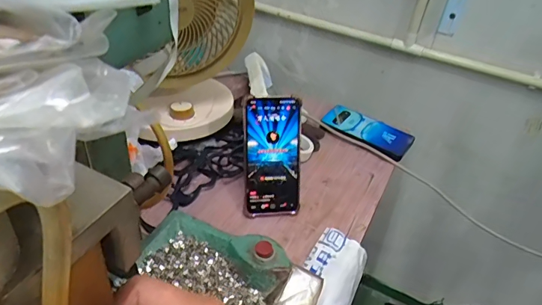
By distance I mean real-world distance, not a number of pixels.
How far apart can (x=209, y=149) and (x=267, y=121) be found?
16.0 cm

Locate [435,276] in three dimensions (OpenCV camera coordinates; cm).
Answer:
(48.4, 36.7, 123.7)

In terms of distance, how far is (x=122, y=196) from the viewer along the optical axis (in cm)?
17.4

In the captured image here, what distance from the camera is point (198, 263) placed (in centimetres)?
44.9

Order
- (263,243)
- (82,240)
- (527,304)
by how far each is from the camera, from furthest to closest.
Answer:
(527,304), (263,243), (82,240)

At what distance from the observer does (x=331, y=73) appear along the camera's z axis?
3.535ft

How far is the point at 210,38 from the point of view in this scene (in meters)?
0.614

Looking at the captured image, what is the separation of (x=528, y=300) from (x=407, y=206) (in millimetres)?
430

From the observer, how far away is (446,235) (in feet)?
3.733

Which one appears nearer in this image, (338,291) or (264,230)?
(338,291)

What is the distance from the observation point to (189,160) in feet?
2.181

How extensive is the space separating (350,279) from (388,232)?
0.716 metres

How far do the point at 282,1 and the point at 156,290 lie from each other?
3.018 ft

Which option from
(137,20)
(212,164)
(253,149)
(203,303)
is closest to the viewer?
(203,303)

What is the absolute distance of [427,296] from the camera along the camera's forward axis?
129.1cm

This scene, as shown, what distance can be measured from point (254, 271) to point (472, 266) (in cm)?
94.2

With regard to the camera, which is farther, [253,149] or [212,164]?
[212,164]

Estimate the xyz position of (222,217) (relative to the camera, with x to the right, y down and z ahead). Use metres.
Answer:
(-0.069, 0.094, 0.602)

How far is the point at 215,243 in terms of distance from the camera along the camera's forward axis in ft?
1.543

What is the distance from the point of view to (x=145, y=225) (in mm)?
565

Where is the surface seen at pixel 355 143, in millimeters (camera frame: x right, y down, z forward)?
(148, -15, 738)

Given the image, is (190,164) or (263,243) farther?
(190,164)

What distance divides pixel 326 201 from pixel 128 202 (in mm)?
483
